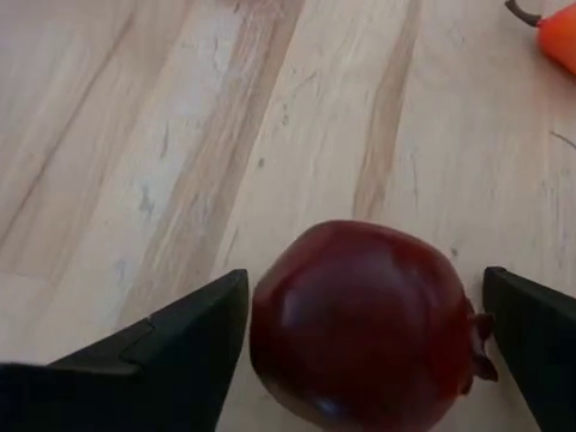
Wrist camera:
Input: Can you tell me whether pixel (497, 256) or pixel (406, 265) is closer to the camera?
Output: Pixel (406, 265).
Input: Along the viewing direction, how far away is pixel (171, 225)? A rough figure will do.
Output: 5in.
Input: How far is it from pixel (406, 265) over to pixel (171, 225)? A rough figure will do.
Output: 3in.
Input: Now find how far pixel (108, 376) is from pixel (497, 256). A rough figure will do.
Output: 4in.
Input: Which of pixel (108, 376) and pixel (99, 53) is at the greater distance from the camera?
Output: Pixel (99, 53).
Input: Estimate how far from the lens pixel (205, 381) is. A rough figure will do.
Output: 3in.
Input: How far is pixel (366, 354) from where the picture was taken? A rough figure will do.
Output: 3in.
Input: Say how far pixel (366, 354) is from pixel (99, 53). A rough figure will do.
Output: 6in.
